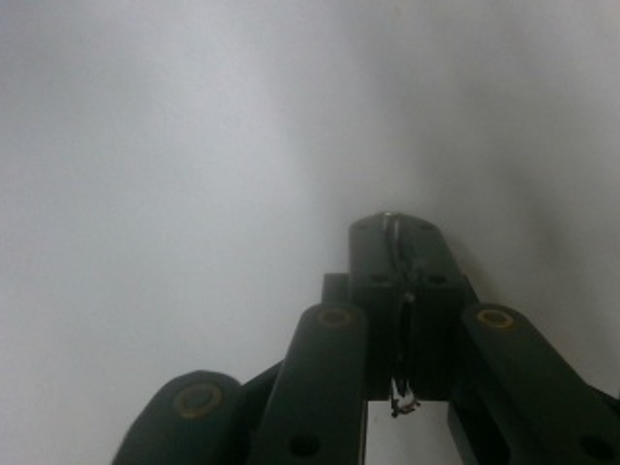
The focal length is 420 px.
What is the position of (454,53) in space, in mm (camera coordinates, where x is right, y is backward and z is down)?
(43, -122, -54)

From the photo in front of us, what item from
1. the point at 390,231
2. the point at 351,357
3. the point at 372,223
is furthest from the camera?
the point at 372,223

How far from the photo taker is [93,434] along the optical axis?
0.433 feet

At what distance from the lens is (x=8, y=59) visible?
13.5 cm

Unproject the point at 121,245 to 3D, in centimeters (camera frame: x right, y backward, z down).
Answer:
(-5.6, -13.1, 0.4)

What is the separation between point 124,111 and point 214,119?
0.089 ft

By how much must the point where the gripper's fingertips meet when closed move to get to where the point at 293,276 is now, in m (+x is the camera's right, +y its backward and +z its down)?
(-0.024, -0.015, 0.007)

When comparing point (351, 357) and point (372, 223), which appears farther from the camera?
point (372, 223)

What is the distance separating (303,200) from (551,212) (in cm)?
7.4

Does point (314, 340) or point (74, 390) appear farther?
point (74, 390)

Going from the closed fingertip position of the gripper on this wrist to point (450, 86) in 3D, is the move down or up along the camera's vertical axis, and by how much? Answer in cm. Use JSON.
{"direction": "up", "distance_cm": 5.0}

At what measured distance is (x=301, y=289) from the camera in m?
0.13

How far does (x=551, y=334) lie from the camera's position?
119 millimetres

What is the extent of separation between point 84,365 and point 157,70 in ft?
0.30

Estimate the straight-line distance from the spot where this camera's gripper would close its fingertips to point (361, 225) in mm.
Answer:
13

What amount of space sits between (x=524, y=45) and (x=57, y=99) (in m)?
0.14

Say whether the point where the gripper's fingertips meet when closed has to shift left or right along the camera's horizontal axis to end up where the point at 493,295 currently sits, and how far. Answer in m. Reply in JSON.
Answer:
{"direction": "right", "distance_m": 0.035}

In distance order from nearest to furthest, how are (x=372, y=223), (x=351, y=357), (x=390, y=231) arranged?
(x=351, y=357)
(x=390, y=231)
(x=372, y=223)

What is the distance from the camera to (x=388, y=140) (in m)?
0.12

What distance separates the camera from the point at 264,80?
0.13 meters

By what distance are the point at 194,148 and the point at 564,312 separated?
0.12 meters

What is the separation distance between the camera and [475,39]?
121 millimetres

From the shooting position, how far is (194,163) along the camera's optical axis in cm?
12.9

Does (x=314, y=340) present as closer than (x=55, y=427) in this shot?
Yes

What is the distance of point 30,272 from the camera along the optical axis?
13.4cm

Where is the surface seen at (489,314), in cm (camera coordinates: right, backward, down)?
(3.1, -7.1, 1.4)

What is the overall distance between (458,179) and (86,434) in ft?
0.44
